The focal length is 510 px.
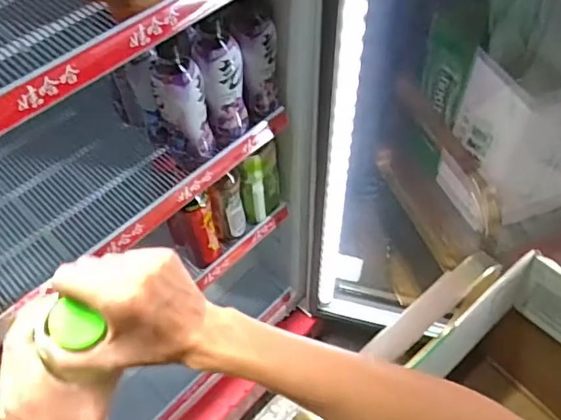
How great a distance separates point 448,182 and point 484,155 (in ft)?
0.519

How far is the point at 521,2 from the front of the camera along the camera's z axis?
3.968 ft

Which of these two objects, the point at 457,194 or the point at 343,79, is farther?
the point at 457,194

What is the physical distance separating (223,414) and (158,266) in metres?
0.958

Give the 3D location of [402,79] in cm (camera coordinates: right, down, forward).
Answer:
(33.0, -35.4, 137.4)

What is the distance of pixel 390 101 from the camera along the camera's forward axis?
4.690ft

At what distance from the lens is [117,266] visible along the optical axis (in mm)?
371

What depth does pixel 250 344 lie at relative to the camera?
1.269 ft

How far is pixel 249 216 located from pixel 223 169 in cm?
21.2

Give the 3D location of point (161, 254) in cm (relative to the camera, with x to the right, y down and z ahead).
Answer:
(-9.2, 3.5, 39.4)

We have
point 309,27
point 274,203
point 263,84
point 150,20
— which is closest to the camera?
point 150,20

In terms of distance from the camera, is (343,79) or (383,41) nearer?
(343,79)

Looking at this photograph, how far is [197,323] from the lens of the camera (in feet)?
1.293

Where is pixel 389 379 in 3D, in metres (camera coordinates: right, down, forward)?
(0.079, 0.123, 0.367)

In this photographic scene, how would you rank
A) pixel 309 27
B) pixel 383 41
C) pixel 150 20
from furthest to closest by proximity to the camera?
1. pixel 383 41
2. pixel 309 27
3. pixel 150 20

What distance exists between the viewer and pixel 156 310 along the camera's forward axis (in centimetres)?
35.8

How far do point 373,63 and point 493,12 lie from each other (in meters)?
0.325

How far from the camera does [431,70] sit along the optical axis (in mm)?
1140

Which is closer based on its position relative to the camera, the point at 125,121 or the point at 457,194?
the point at 125,121

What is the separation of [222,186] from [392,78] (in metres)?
0.768

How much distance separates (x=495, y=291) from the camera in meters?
0.676

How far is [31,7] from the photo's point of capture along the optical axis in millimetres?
566

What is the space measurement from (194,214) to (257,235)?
0.637ft
